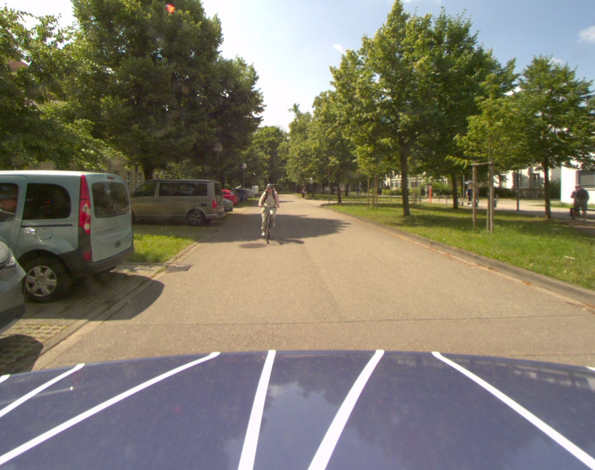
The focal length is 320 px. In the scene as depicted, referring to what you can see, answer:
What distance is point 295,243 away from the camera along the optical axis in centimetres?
986

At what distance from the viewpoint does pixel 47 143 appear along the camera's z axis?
6901mm

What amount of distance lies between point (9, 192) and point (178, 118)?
11113 mm

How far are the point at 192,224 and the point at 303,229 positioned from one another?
4585 mm

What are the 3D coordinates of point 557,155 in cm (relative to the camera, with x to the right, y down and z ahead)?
(1148, -363, 1492)

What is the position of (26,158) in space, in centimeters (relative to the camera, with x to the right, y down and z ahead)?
(-634, -176, 677)

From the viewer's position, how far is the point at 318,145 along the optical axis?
25.0m

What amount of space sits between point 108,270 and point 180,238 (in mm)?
5412

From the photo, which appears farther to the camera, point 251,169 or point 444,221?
point 251,169

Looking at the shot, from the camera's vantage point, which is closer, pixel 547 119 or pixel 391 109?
pixel 391 109

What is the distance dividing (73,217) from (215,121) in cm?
1283

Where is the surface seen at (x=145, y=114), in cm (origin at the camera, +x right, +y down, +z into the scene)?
(-700, -545, 1347)

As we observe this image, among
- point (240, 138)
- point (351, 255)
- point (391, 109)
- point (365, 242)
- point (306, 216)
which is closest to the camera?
point (351, 255)

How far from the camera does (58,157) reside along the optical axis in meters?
8.50

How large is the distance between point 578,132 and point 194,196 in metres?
14.9

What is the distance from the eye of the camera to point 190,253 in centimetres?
853

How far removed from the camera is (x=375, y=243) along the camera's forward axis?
31.1 ft

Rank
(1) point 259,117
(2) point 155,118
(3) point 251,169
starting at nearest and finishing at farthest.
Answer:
1. (2) point 155,118
2. (1) point 259,117
3. (3) point 251,169

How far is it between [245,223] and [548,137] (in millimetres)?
13014

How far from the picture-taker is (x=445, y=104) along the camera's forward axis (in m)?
12.3

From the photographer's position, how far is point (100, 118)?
1293 centimetres

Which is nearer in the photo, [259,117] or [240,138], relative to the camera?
[240,138]

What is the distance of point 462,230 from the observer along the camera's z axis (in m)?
10.8
